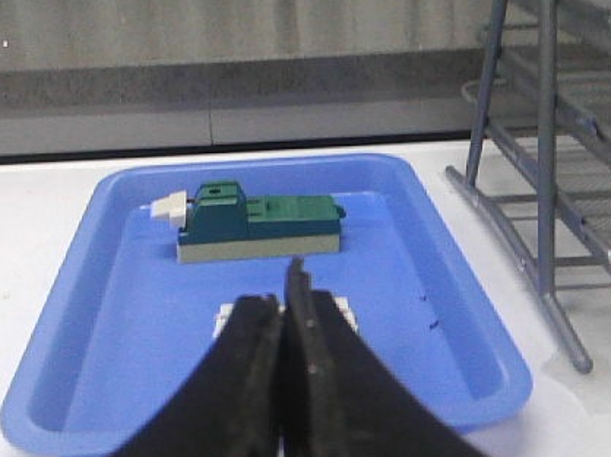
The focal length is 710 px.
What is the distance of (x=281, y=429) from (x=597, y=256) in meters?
0.34

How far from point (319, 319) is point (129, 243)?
46.8 centimetres

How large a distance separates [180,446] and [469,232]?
1.669 ft

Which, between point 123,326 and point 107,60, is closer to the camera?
point 123,326

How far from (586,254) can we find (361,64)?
0.941ft

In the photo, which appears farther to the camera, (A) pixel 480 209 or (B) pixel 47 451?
(A) pixel 480 209

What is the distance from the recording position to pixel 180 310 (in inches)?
18.56

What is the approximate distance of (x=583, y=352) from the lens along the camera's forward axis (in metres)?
0.41

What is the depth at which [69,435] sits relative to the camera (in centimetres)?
33.5

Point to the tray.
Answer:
(486,355)

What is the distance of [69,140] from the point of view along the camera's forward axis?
709 millimetres

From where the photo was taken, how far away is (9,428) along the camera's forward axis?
0.34 metres

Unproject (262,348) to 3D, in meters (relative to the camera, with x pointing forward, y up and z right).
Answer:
(0.098, -0.016, -0.006)

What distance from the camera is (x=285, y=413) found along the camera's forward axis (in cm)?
10.6

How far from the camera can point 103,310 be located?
1.543ft

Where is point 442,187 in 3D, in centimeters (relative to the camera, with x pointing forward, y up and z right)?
(63.5, 3.6, 12.0)

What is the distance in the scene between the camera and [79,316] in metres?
0.44

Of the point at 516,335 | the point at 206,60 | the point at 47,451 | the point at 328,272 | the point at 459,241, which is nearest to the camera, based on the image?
the point at 47,451
